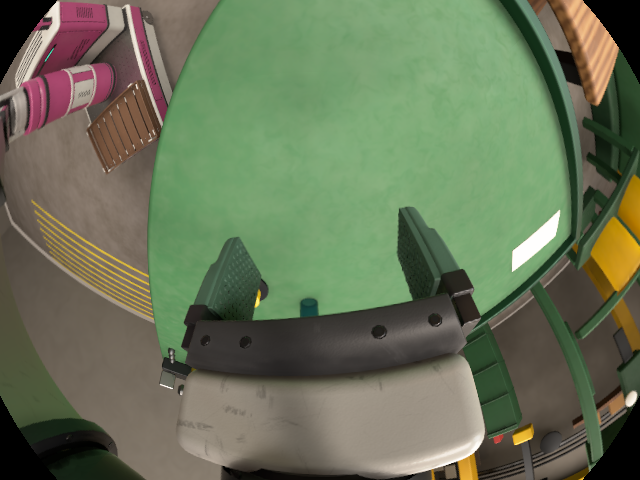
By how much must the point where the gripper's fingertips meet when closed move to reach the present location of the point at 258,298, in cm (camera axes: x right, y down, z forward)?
(-16.7, 15.4, 41.6)

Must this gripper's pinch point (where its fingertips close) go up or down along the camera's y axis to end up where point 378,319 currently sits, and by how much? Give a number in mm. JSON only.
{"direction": "down", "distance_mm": 21}

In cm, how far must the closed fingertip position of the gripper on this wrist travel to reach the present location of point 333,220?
32.1

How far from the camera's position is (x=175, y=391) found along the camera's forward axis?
6.833 feet

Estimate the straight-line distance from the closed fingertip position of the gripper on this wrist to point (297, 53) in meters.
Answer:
0.306

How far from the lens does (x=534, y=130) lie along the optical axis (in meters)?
0.287

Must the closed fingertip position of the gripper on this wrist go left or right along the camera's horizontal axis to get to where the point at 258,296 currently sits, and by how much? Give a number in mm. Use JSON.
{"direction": "left", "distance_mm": 168}

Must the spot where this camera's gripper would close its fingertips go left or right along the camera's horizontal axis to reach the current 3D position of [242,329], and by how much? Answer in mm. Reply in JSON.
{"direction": "left", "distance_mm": 28}

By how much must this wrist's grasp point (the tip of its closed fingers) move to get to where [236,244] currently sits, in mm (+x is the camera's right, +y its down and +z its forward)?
(-50, -1, -11)

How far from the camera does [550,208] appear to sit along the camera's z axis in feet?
1.463

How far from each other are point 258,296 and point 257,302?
19 millimetres

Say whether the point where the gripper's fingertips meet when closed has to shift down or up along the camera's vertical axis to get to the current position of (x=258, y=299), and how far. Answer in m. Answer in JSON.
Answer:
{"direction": "down", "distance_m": 0.157}

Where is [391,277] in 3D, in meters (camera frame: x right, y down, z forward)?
(0.207, 0.108, 0.590)

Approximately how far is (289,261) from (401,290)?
1.223 ft

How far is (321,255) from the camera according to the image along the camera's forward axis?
0.514 m

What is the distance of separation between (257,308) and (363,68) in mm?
694

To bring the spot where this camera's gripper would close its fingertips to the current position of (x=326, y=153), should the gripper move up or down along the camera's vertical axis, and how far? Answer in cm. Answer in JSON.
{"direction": "up", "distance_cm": 15.4}

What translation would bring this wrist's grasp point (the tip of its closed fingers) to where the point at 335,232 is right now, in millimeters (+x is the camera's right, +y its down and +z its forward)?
(33, -20, 338)

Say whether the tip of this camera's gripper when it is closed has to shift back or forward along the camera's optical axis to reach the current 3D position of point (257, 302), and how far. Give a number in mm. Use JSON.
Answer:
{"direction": "forward", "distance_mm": 423}

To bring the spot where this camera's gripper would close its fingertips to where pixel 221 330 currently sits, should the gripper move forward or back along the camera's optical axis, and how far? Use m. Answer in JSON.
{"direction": "back", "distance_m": 0.064}
